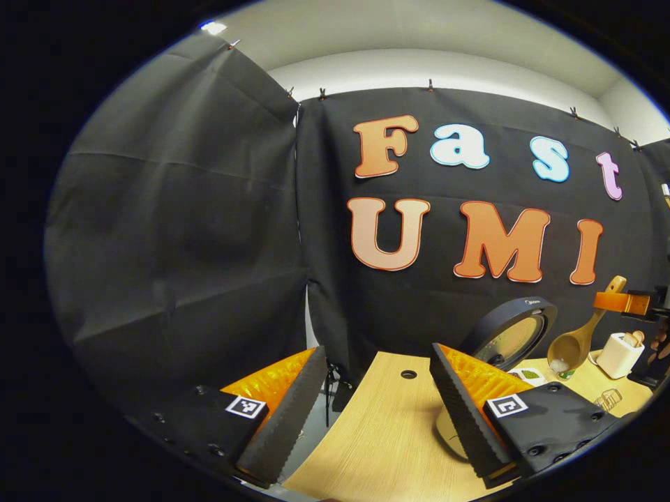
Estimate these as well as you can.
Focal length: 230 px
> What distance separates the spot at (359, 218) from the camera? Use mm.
883 millimetres
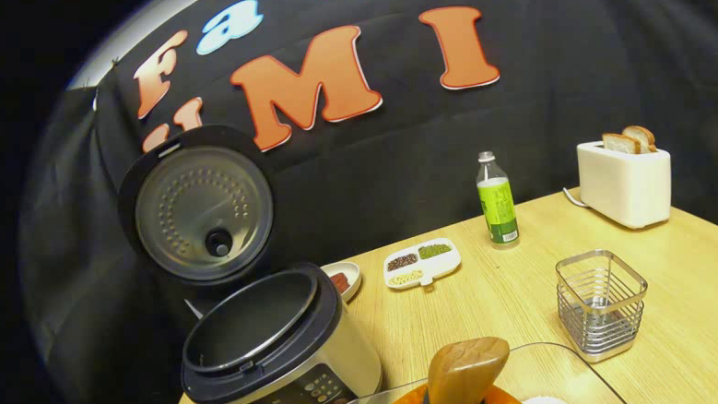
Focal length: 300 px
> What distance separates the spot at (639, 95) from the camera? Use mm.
564 millimetres
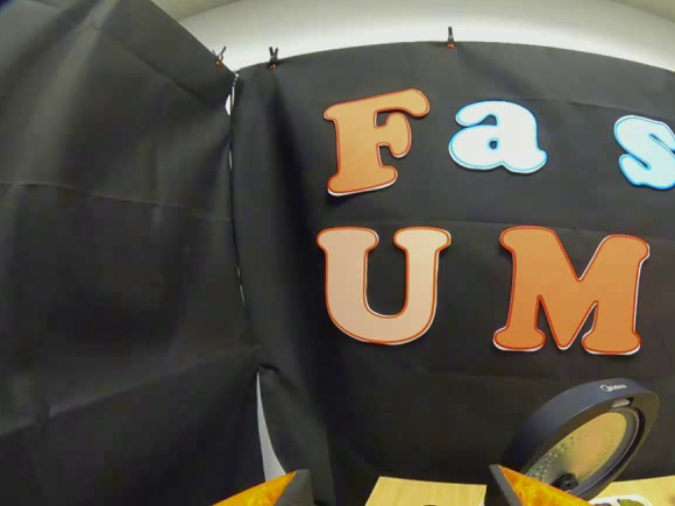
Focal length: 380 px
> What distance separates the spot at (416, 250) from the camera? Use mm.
838 millimetres
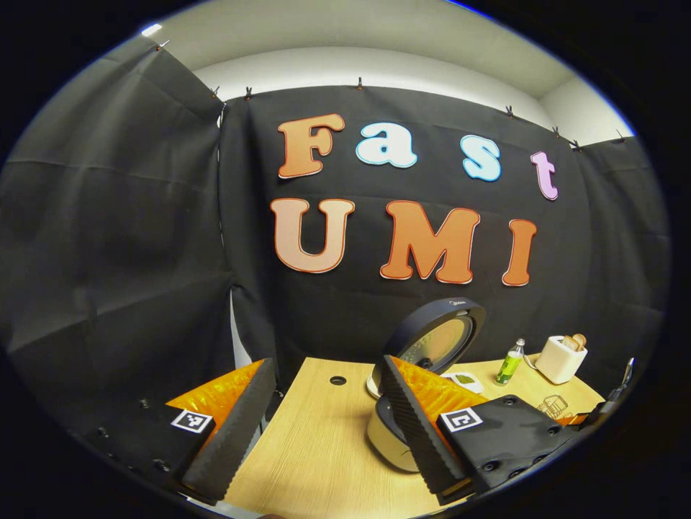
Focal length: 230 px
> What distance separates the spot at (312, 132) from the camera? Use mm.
802 millimetres
